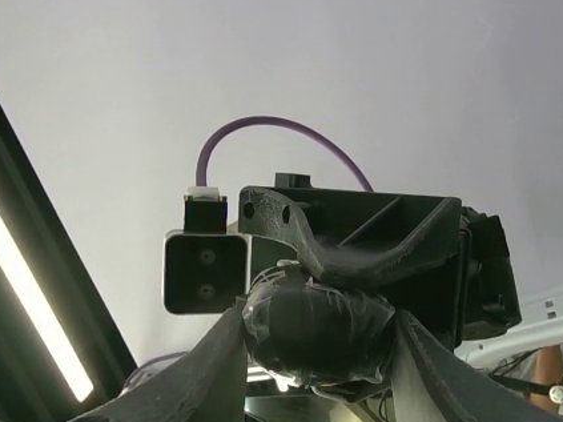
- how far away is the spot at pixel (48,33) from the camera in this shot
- 30.7 inches
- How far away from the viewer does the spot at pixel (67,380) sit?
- 84.4 inches
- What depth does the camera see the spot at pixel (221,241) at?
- 10.9 inches
